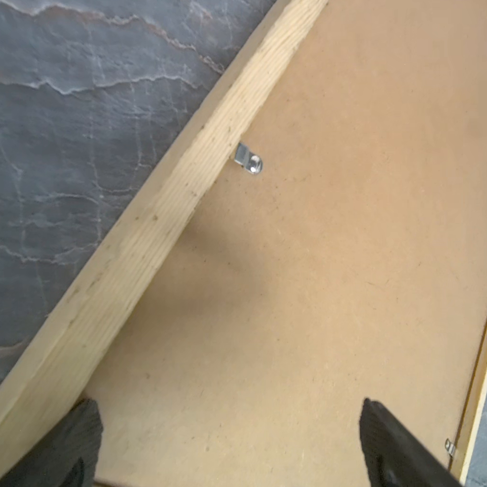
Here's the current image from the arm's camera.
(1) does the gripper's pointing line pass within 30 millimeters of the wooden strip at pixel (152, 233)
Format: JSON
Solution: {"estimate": false}
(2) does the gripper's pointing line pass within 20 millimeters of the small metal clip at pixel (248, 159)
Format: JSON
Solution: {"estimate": false}
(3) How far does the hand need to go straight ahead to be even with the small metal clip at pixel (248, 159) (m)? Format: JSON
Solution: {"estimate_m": 0.07}
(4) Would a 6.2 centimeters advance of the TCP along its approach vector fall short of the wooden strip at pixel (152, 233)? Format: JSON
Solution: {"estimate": false}
